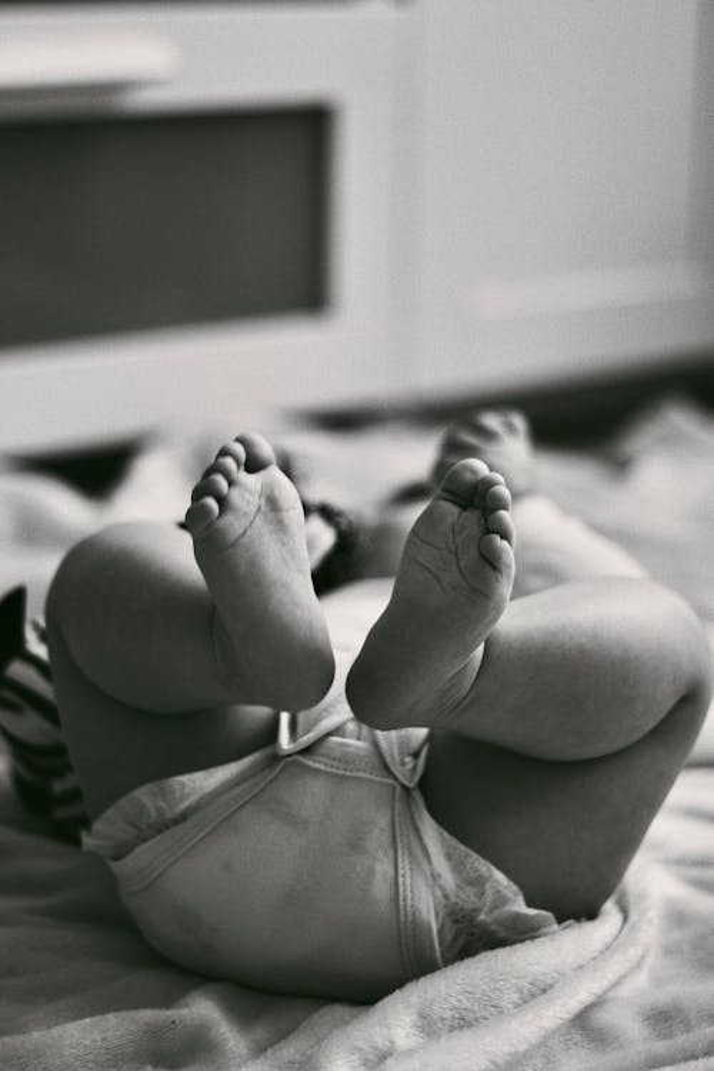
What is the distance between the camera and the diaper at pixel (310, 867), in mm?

943 millimetres

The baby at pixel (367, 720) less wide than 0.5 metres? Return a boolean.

true

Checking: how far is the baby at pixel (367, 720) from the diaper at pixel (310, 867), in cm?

8.4 centimetres

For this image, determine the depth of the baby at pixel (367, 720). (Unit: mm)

890 millimetres

